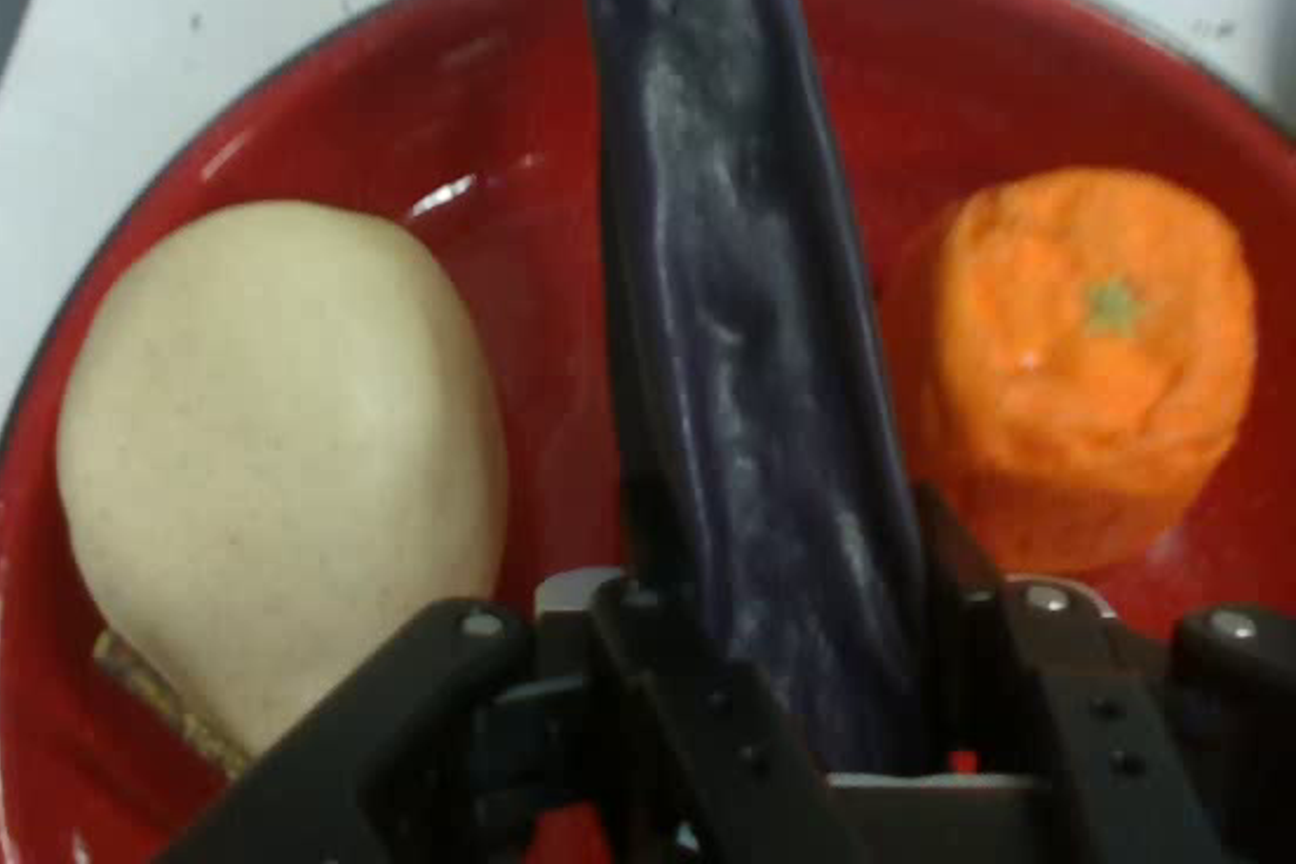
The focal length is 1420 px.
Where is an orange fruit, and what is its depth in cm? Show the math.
Pixel: (1071, 360)
Edges: (926, 344), (1250, 400)
Apparent size = √((1250 − 926)² + (400 − 344)²) = 329 px
True size ≈ 4.7 cm
Distance from the camera = focal length × true size / apparent size = 1420 × 4.7 / 329 = 20.3 cm
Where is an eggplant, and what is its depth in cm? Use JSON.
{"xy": [747, 325], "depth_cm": 16.3}
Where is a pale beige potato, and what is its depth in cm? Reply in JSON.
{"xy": [273, 442], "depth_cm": 20.4}
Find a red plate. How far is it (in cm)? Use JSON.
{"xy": [264, 123], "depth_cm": 25.3}
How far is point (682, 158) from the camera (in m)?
0.166
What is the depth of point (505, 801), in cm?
13.3
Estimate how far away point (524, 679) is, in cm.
13.3
